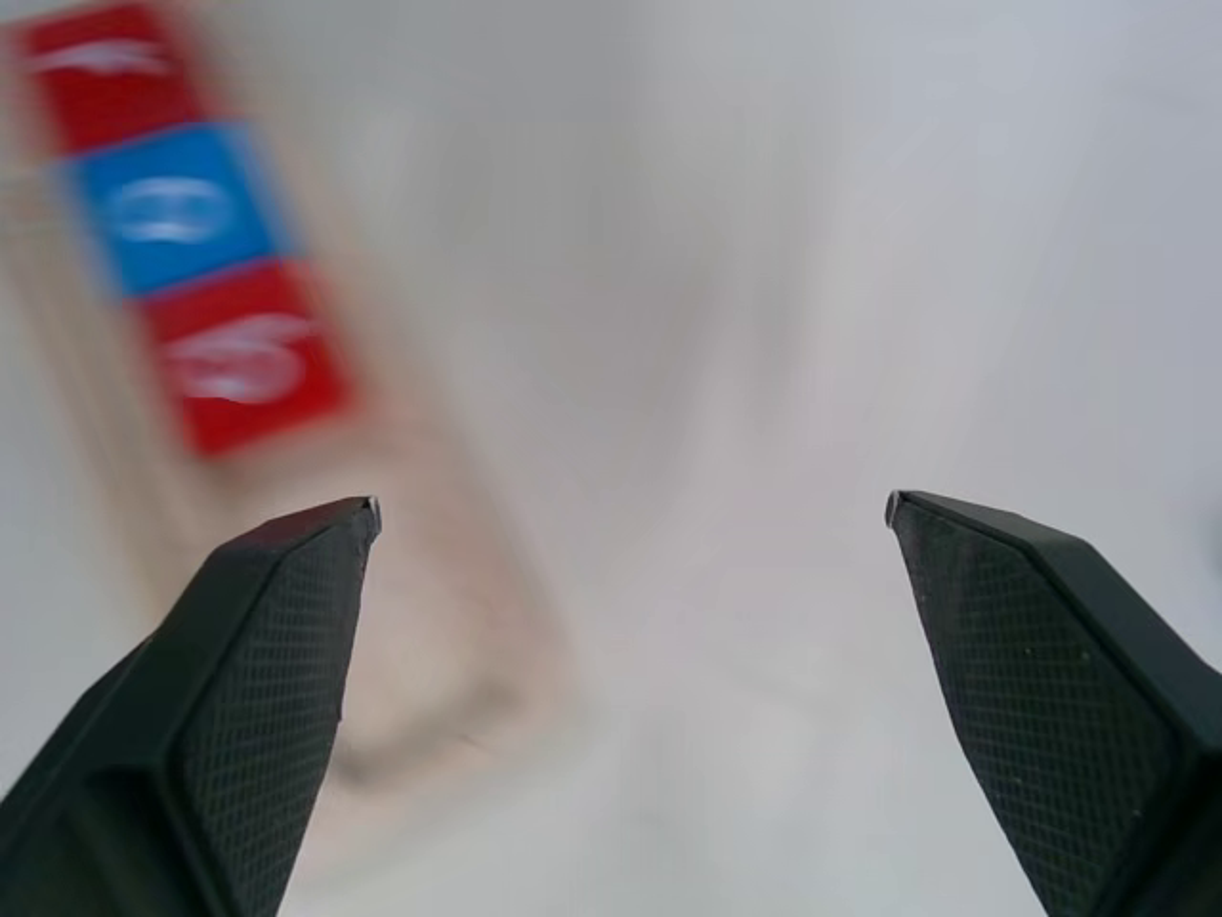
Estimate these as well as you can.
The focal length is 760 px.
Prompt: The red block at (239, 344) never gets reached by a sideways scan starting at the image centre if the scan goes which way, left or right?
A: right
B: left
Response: A

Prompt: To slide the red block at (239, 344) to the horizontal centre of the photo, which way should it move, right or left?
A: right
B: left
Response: A

